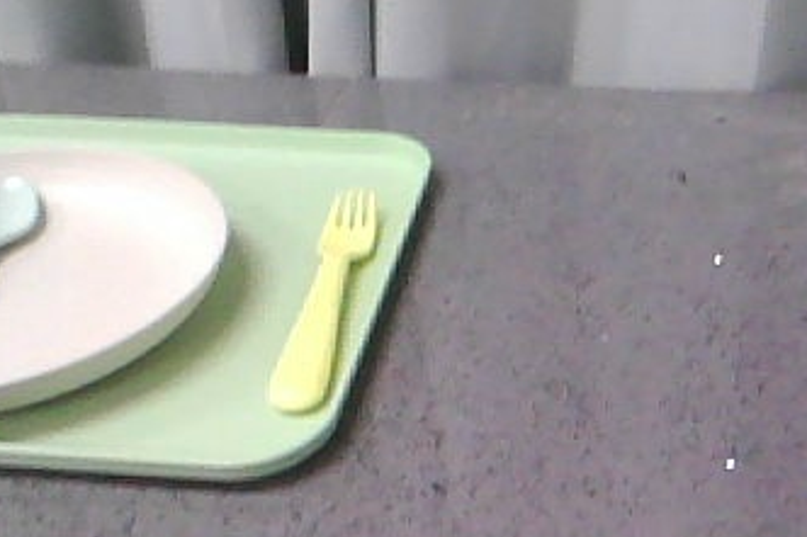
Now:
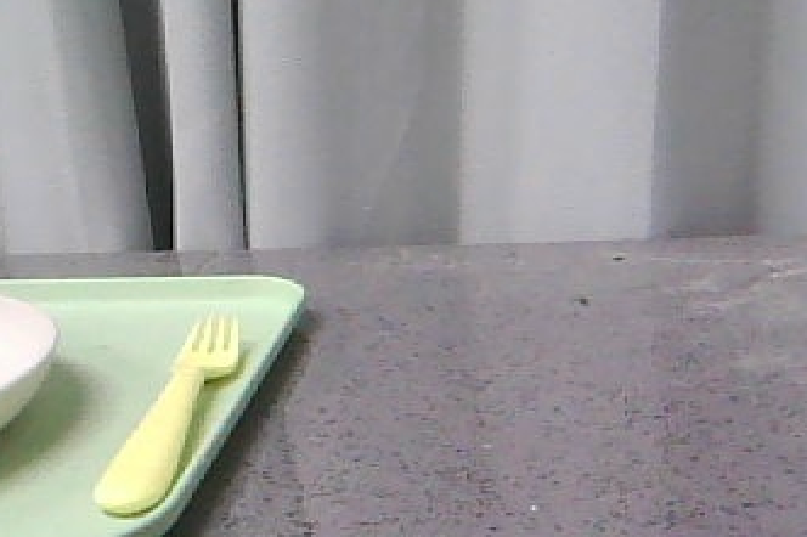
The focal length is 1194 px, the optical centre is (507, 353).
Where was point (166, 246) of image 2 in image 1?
[301, 67]
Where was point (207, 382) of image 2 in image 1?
[351, 265]
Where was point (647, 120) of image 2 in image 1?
out of view
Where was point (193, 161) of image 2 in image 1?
out of view
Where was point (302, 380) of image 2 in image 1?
[429, 261]
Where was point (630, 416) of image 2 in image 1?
[712, 332]
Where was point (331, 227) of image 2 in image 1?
[452, 57]
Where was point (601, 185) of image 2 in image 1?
[713, 35]
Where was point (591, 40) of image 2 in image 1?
out of view
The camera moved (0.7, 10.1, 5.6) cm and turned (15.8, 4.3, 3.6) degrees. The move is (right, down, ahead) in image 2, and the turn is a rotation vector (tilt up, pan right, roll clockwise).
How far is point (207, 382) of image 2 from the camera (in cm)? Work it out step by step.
Same point in image 1: (351, 265)
Lens distortion: small
With the camera's turn undone = (351, 265) rotated by (-15.8, -4.3, -3.6) degrees = (260, 612)
Shift in y = 612 - 382 = 230 px
Pixels from centre = 612 - 353 = 259 px
Depth = (focal length * move down - pixels from centre * move ahead) / shift = (1194 * 10.1 - 259 * 5.6) / 230 = (12059.4 - 1450.4) / 230 = 10609 / 230 = 46.1 cm
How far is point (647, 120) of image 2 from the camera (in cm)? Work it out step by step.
Same point in image 1: out of view, so can't triangulate
Depth by eye: about 64.6 cm
